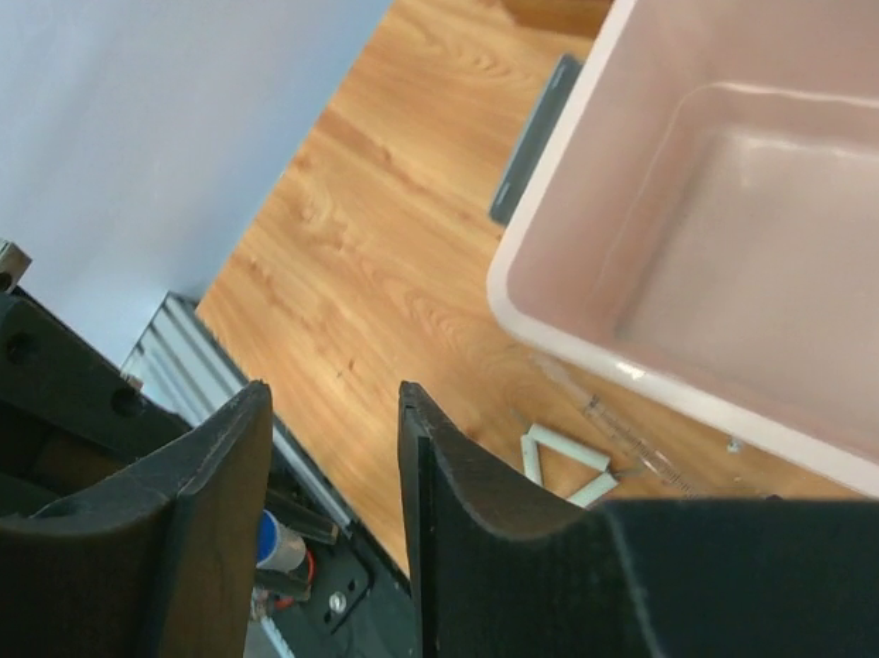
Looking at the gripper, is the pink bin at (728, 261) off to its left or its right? right
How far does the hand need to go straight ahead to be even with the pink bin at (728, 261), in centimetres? 19.3 cm
